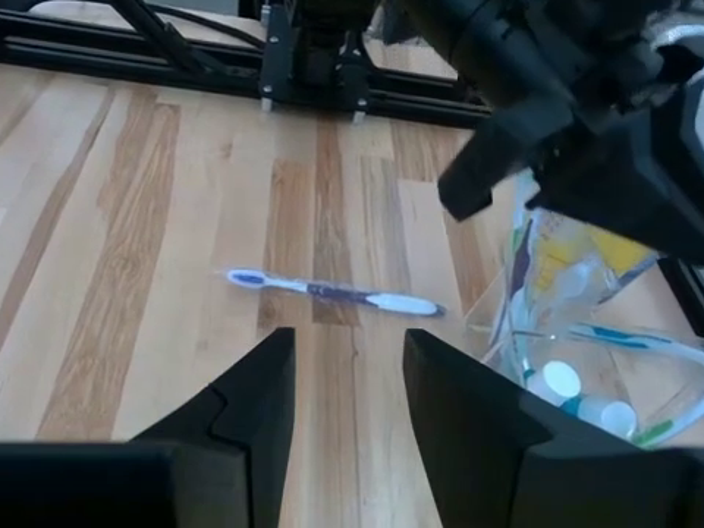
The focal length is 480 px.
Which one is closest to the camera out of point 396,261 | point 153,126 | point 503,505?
point 503,505

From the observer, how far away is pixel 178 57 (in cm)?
49.8

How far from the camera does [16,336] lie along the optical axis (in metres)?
0.316

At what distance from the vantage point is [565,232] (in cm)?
30.9

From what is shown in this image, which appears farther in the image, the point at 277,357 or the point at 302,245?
the point at 302,245

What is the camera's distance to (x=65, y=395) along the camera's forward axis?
302 mm

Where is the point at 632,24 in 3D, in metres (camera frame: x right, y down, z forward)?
(0.121, -0.104, 0.218)

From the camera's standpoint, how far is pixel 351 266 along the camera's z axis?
1.401 ft

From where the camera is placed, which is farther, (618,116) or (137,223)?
(137,223)

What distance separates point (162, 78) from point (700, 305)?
1.941 ft

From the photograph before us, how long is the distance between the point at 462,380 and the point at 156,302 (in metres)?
0.329

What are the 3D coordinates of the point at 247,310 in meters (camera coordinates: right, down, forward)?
(-0.084, 0.037, 0.375)

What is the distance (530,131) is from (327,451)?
24.3cm

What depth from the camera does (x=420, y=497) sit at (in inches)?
12.72

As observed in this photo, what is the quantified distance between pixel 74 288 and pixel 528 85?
0.336 meters

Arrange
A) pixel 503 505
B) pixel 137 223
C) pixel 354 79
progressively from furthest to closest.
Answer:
pixel 354 79, pixel 137 223, pixel 503 505

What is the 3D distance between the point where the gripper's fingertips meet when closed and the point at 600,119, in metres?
0.166

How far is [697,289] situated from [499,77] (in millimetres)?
373

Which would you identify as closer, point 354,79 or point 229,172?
point 229,172

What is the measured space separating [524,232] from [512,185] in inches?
9.31

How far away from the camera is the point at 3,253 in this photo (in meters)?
0.352

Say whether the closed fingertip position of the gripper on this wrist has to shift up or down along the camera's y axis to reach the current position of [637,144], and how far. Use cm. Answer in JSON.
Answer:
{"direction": "up", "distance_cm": 6.9}

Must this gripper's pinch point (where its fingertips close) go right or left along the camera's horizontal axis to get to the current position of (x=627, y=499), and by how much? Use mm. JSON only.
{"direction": "right", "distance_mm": 25}

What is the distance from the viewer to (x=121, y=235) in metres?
0.388

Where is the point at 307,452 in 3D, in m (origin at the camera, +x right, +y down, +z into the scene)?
(-0.031, 0.128, 0.322)

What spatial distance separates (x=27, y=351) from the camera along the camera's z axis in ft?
1.025

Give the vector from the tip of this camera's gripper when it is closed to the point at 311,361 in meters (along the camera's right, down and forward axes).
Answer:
(-0.031, 0.056, 0.253)
